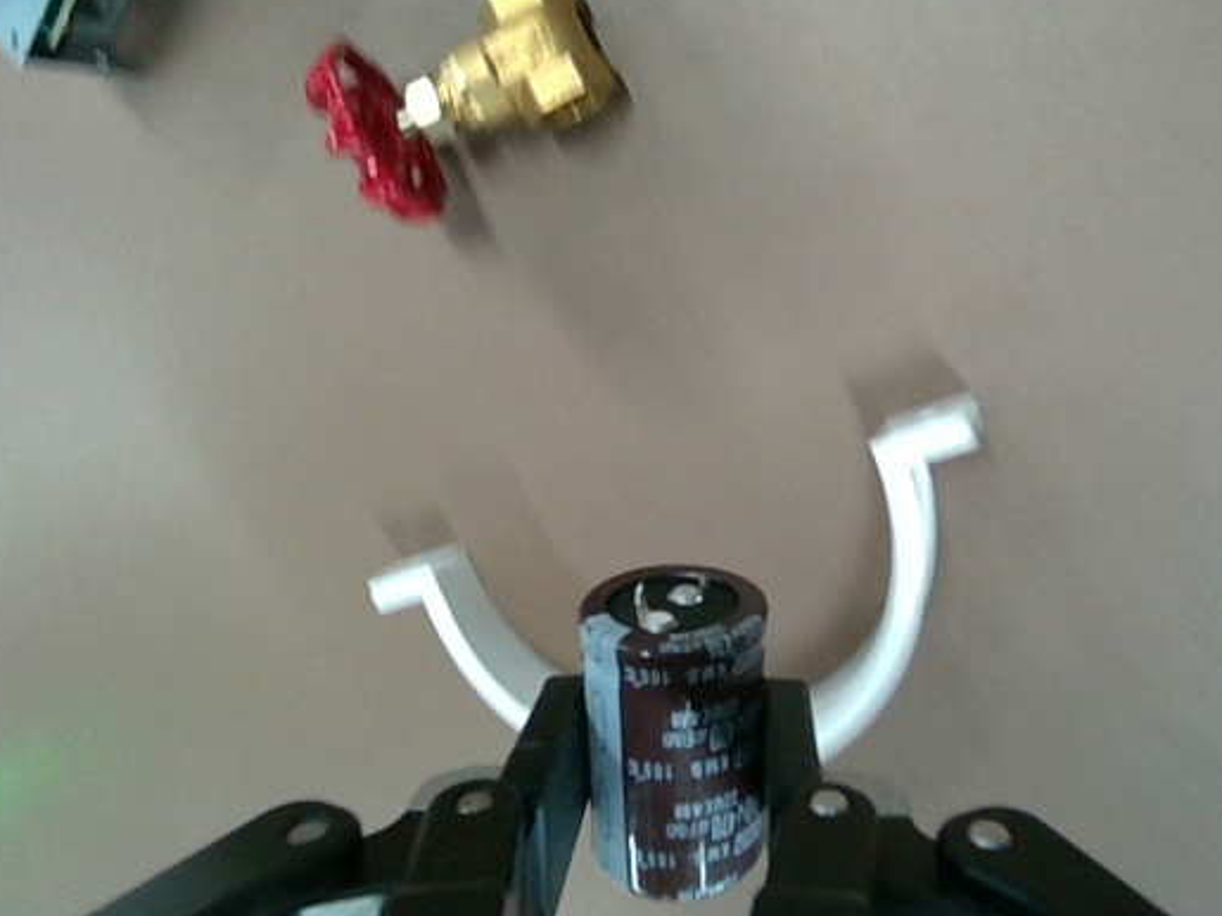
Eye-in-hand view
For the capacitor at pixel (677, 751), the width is 1.1 inches.
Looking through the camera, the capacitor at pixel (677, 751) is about 5.4 inches away.
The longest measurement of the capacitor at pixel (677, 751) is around 2.1 inches.
